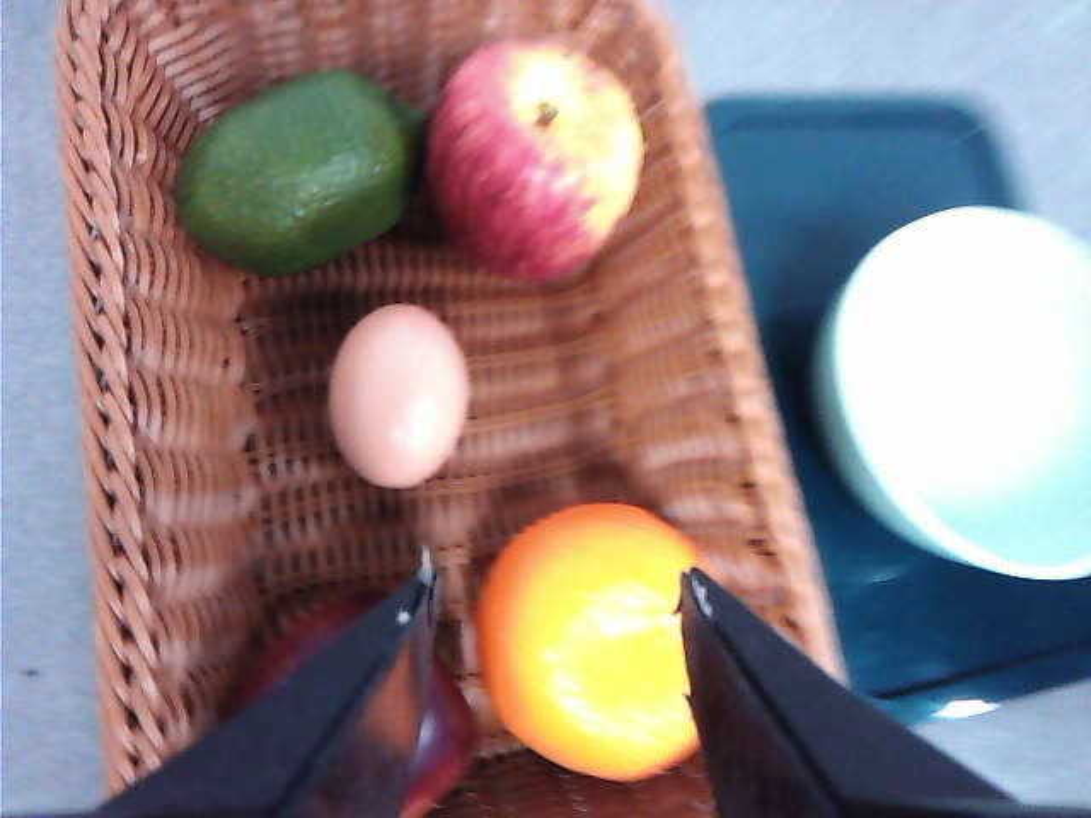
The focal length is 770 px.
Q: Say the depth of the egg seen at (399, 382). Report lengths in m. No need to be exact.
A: 0.24 m
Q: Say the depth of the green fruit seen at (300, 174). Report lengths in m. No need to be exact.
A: 0.23 m
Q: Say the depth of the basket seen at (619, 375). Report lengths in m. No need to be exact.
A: 0.29 m
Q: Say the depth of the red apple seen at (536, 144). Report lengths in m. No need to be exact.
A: 0.23 m
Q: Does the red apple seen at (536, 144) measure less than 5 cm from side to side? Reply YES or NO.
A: NO
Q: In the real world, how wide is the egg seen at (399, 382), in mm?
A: 43 mm
